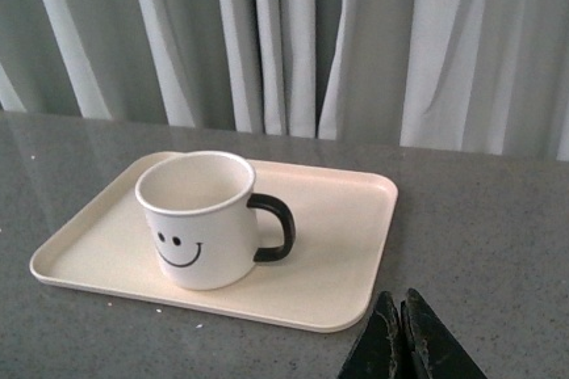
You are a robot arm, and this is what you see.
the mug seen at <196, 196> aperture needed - 10 cm.
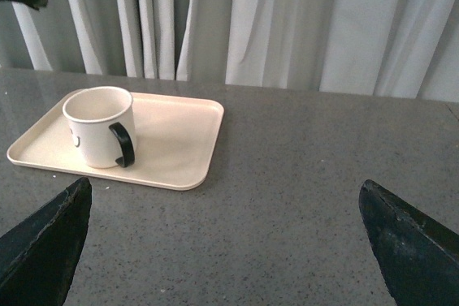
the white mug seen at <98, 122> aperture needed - 8 cm.
